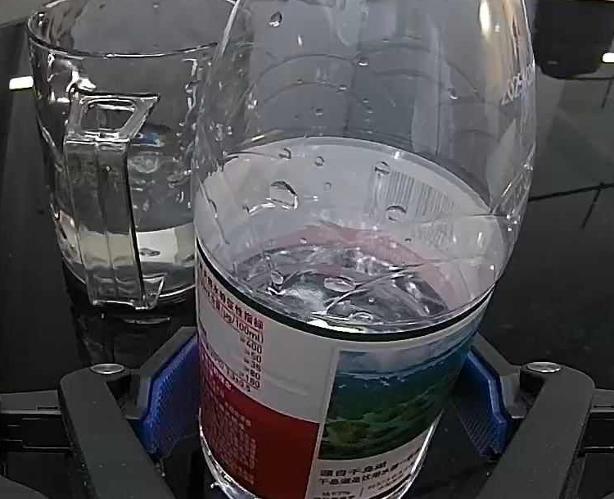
Prompt: the depth at the spot at (342, 221) (cm)? Leave out the unit.
Response: 9.0

Prompt: Figure out whether the spot at (45, 47) or the spot at (485, 106) is nearer the camera.
Response: spot at (485, 106)

Prompt: How far from the camera would you say the spot at (58, 433) is (cm)? Leave out the unit.
Response: 9.6

